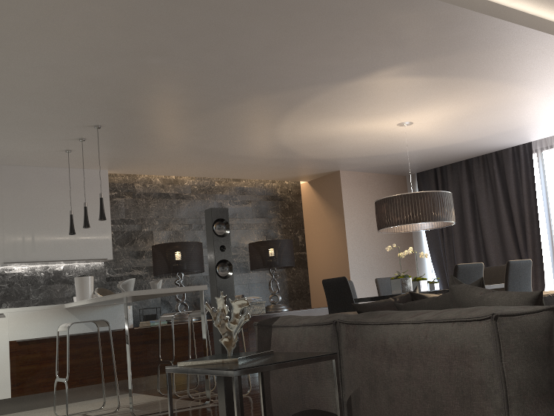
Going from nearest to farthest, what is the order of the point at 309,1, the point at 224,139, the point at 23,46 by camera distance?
the point at 309,1
the point at 23,46
the point at 224,139

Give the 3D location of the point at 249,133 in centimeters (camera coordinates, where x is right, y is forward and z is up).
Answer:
(-26, 666, 74)

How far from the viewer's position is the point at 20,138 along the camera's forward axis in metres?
6.31

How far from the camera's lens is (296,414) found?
3120mm

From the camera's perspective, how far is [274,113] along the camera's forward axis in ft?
19.7

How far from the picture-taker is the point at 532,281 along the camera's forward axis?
814 centimetres

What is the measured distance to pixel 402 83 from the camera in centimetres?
538

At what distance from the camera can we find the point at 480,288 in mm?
2458

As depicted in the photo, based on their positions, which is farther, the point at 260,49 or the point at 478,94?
the point at 478,94

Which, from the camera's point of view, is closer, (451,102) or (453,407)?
(453,407)

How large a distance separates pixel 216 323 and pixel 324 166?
587cm

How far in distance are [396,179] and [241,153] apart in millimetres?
2932

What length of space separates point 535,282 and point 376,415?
255 inches

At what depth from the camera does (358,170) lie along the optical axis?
8976 mm

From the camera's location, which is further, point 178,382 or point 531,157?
point 531,157

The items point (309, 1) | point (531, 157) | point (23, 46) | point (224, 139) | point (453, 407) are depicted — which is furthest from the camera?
point (531, 157)

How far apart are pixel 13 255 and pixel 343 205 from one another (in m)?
3.96

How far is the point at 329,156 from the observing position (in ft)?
26.0

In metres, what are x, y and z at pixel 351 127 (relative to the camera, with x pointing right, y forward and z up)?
(0.77, 6.66, 0.83)

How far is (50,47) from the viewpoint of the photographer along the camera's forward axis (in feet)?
14.2

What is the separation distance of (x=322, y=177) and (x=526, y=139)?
112 inches

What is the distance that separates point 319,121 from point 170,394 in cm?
404

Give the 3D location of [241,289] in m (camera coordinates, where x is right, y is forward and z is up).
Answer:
(-0.47, 8.84, -1.09)
